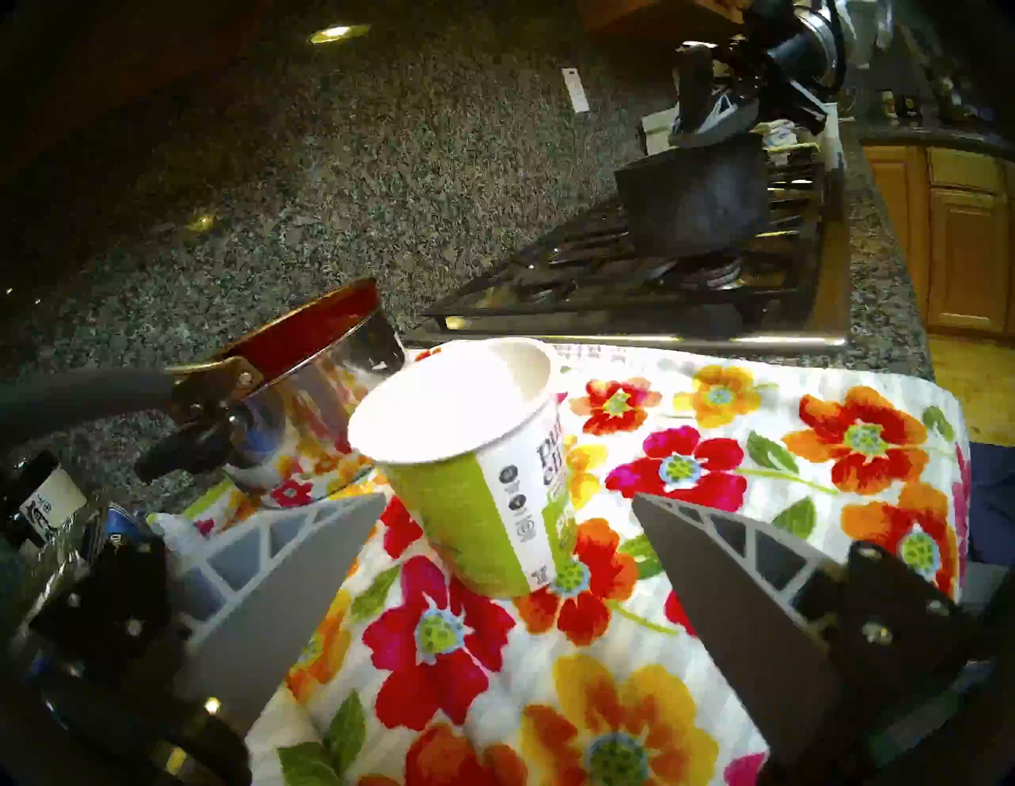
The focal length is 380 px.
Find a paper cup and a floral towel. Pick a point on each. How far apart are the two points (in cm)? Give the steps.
Paper cup: pixel (505, 522), depth ≈ 13.8 cm
Floral towel: pixel (583, 680), depth ≈ 12.9 cm
Difference across the image ≈ 6.4 cm
Depth difference = 13.8 − 12.9 = 0.9 cm
Straight-line distance = √(difference across the image² + depth difference²) = √(6.4² + 0.9²) = 6.5 cm
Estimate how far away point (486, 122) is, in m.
0.692
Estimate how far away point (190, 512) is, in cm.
35.8
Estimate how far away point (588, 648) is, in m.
0.139
